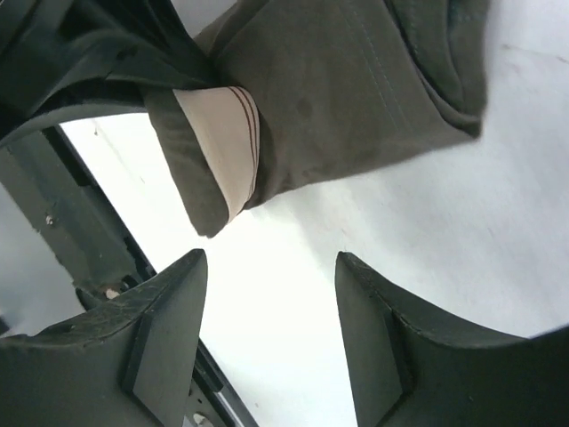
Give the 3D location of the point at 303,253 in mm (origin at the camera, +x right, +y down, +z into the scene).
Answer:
(11, 24, 233)

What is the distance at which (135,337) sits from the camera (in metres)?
0.073

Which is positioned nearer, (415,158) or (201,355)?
(415,158)

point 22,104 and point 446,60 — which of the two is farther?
point 446,60

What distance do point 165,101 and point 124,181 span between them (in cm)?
14.7

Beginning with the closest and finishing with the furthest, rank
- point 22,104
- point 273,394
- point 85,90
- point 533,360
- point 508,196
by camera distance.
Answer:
point 533,360 → point 22,104 → point 85,90 → point 508,196 → point 273,394

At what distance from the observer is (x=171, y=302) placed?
96 mm

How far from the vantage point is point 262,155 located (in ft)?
0.654

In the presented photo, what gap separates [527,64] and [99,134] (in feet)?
0.871

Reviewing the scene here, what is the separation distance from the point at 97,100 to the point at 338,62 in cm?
9.6

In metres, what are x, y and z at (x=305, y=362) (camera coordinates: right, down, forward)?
(0.015, 0.109, 0.284)

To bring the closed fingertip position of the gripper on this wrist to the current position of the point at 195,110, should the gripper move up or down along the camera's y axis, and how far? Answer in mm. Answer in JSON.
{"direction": "up", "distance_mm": 63}

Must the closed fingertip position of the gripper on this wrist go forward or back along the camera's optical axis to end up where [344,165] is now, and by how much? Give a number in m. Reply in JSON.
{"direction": "forward", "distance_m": 0.034}

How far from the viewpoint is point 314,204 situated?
0.213 meters

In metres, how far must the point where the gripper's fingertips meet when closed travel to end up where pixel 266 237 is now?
0.094

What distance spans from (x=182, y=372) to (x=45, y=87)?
0.083 m

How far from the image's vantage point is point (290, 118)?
0.183 meters

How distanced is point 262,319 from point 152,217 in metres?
0.114

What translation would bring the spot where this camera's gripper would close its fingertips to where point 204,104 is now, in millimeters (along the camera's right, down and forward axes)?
(-30, -66, 20)

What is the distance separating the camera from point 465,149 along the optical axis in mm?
160

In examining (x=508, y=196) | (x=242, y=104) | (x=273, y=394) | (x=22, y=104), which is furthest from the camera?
(x=273, y=394)

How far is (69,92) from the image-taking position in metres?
0.130

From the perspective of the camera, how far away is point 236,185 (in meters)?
0.182

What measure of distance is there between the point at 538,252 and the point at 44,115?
7.72 inches

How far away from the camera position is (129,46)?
4.78 inches

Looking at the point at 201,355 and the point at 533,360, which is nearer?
the point at 533,360

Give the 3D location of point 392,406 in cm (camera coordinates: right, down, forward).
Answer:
(2.2, 3.9, 7.9)
